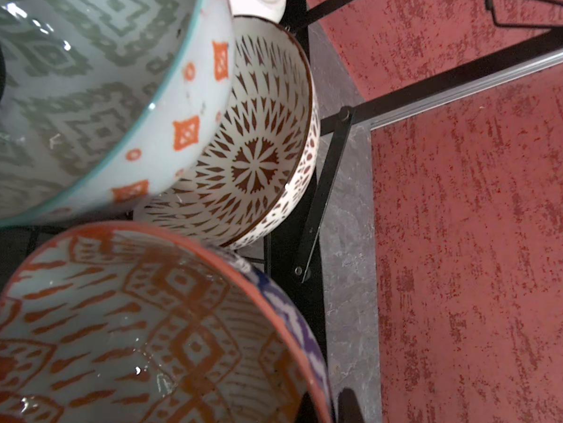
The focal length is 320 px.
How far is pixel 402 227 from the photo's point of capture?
566mm

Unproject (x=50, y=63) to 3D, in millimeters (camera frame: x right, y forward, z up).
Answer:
(-95, 151, 58)

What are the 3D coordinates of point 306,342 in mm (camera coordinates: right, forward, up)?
(6, 75, -30)

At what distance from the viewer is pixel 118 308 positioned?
13.0 centimetres

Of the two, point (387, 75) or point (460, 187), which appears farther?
point (387, 75)

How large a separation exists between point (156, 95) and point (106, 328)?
0.092 m

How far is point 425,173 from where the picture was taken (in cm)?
57.6

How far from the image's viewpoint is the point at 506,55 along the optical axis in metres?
0.167

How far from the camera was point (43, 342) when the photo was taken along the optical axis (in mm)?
118

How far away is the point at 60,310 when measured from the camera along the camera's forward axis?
117 mm

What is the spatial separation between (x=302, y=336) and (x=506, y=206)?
53.2 centimetres

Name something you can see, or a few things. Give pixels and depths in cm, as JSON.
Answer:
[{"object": "brown-patterned bowl", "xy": [263, 149], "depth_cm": 19.7}]

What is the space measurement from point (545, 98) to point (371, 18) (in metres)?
0.318

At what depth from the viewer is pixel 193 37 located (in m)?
0.085

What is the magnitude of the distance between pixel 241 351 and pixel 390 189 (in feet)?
1.770

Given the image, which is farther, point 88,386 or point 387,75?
point 387,75

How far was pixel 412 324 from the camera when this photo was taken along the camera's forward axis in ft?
1.625
